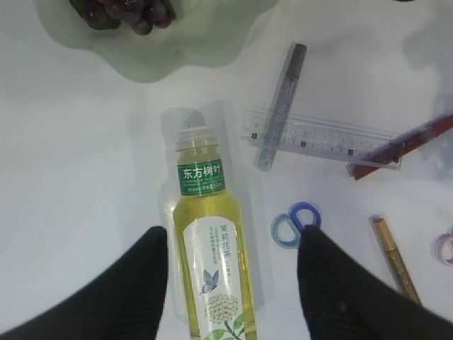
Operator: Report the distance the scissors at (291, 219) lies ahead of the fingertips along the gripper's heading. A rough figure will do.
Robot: Around 21 cm.
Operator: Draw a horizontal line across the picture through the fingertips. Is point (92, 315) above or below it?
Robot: Below.
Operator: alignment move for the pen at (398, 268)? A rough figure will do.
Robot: Right 18 cm, then down 17 cm.
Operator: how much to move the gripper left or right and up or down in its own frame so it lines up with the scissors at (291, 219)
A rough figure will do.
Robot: Right 6 cm, then down 11 cm.
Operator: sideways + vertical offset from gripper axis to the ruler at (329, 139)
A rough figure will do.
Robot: Right 10 cm, then down 4 cm.
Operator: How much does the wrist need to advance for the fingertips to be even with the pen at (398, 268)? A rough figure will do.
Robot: Around 20 cm.
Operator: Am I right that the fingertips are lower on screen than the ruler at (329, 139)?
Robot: Yes.
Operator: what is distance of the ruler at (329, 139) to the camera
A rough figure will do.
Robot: Around 36 cm.
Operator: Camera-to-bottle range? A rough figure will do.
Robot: Around 29 cm.
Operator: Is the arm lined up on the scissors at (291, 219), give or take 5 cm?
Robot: No.
